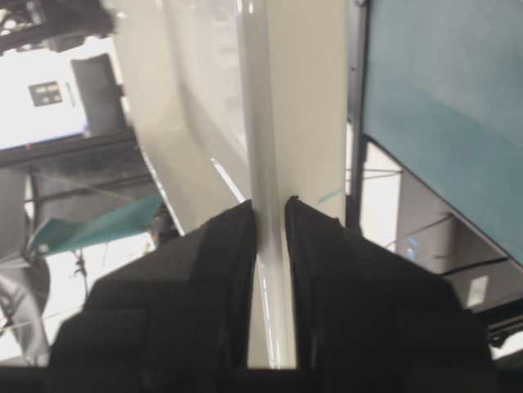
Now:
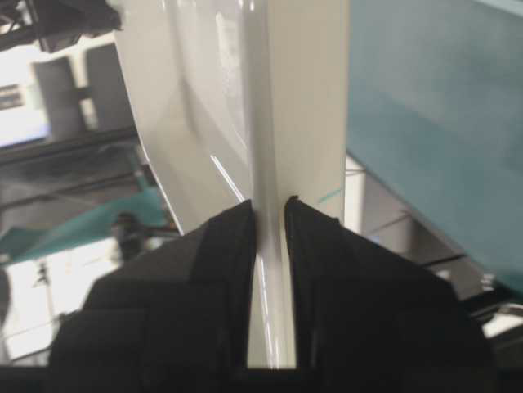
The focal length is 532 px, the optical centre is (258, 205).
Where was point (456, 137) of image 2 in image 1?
[502, 137]
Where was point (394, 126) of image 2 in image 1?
[436, 126]
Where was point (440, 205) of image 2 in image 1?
[483, 206]
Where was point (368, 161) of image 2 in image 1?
[408, 162]
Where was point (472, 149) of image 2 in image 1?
[518, 149]
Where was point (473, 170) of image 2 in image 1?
[519, 171]
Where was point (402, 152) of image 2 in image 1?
[444, 152]
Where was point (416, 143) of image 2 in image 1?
[459, 143]
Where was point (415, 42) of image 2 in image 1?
[462, 42]
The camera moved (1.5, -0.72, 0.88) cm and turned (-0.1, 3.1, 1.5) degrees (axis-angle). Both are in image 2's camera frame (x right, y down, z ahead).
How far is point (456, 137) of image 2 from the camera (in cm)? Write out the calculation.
Match in image 1: (502, 137)
Lens distortion: small
Corrected for the turn = (502, 137) rotated by (0.1, -3.1, -1.5) degrees = (466, 132)
Disparity in x = 466 − 456 = 10 px
Pixels from centre = 466 − 258 = 208 px
Depth = (focal length × move right − pixels from centre × move ahead) ÷ disparity = (532 × 1.5 − 208 × 0.88) ÷ 10 = (798 − 183.04) ÷ 10 = 614.96 ÷ 10 = 61.5 cm
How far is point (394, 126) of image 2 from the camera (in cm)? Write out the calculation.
Match in image 1: (436, 126)
Lens distortion: small
Corrected for the turn = (436, 126) rotated by (0.1, -3.1, -1.5) degrees = (402, 122)
Disparity in x = 402 − 394 = 8 px, too small to triangulate
Estimated depth ≈ 73.8 cm
